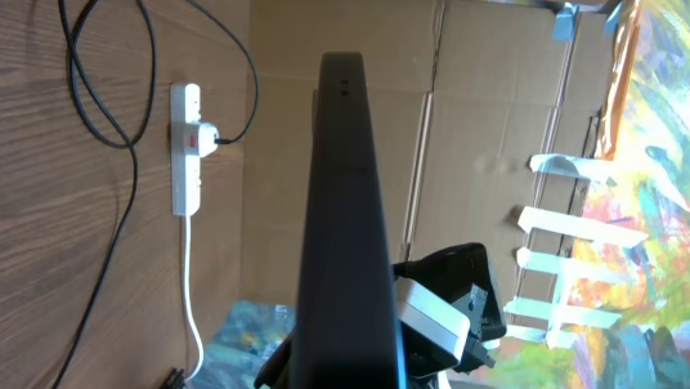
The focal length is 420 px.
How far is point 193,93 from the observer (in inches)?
25.62

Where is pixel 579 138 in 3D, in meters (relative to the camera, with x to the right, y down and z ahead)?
(0.567, -0.135, 1.002)

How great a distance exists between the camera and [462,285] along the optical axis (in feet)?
0.94

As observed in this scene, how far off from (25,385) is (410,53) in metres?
0.90

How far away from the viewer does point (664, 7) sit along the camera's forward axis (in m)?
0.95

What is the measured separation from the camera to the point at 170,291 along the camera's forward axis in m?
0.69

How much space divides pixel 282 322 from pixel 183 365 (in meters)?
0.41

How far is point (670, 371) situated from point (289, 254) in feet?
3.72

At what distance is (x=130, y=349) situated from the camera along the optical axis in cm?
57.9

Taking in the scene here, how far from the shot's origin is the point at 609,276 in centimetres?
109.5

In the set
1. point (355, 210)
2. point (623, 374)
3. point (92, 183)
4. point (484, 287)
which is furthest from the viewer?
point (623, 374)

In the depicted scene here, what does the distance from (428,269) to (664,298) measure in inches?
45.71

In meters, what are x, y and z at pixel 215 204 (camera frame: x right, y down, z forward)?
(-0.268, 0.020, 0.871)

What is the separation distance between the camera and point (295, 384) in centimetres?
6.4

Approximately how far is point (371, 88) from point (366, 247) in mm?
961

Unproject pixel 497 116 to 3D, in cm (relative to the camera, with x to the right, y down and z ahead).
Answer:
(36.5, -18.6, 100.2)

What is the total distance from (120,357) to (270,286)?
1.970ft

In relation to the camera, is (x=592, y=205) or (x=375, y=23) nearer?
(x=375, y=23)

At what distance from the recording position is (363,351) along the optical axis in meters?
0.07

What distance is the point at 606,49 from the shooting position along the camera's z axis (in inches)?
37.68

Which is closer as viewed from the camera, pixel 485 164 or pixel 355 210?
pixel 355 210

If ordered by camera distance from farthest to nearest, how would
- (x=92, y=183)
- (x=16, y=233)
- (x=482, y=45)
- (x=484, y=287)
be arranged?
1. (x=482, y=45)
2. (x=92, y=183)
3. (x=16, y=233)
4. (x=484, y=287)

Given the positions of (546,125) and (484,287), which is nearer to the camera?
(484,287)
